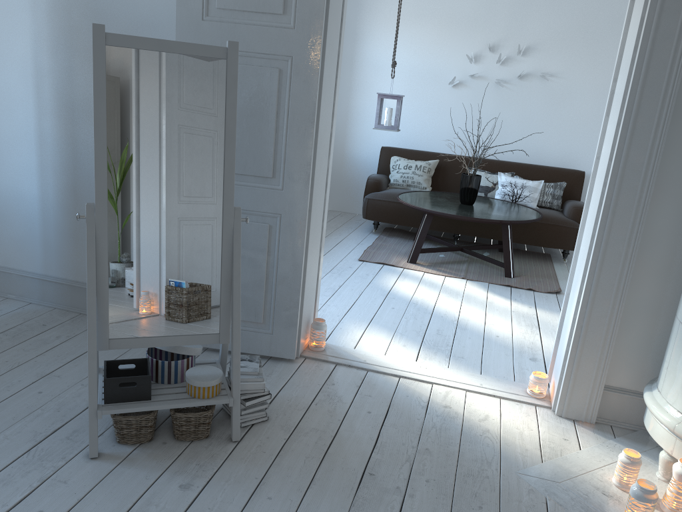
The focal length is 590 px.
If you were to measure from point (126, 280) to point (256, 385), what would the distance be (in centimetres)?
65

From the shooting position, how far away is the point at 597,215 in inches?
101

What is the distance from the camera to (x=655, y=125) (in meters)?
2.38

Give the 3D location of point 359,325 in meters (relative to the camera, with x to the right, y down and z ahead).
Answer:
(0.11, 0.36, 3.64)

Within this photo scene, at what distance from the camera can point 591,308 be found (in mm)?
2625

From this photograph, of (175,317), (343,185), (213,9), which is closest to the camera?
(175,317)

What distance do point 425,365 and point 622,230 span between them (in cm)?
120

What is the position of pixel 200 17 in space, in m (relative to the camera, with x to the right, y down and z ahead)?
(-0.63, -1.11, 2.63)

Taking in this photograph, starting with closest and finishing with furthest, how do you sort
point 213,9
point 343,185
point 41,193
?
1. point 213,9
2. point 41,193
3. point 343,185

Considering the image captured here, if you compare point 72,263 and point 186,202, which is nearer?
point 186,202

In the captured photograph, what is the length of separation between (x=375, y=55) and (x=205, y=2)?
415cm

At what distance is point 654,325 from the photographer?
263 cm

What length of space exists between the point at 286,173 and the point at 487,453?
1521 millimetres

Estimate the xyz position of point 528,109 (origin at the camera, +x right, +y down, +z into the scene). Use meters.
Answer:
(1.97, -1.65, 6.22)

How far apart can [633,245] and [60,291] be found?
9.87 ft

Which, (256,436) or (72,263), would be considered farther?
(72,263)

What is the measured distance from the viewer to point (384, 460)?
2.31 meters

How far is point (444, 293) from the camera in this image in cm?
441

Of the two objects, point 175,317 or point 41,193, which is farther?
point 41,193

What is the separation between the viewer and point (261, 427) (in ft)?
8.03

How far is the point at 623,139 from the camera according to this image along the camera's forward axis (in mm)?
2428

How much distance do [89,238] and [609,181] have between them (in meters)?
2.07

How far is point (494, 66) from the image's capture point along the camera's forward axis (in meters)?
6.20
